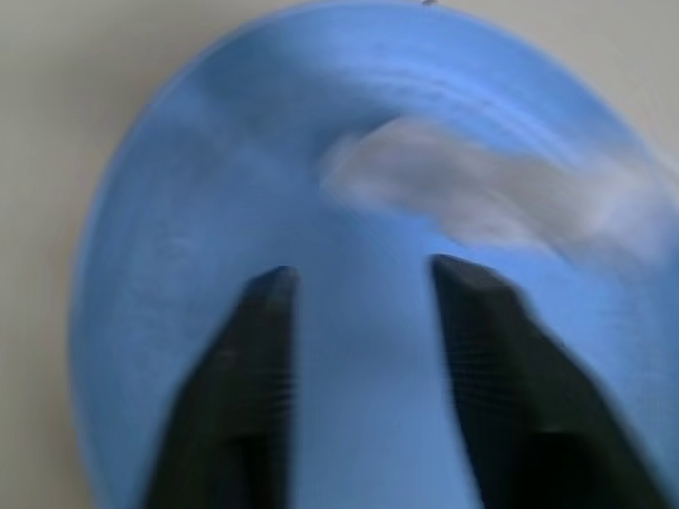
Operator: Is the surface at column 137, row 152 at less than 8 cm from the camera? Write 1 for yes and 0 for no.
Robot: 0
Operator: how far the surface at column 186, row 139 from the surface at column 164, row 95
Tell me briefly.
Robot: About 1.5 cm, straight-line.
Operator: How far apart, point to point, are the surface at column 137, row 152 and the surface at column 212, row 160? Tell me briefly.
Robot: Estimated: 2.0 cm.
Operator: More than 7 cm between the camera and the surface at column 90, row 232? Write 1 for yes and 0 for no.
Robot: 1
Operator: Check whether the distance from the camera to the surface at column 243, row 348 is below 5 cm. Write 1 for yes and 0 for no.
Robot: 0
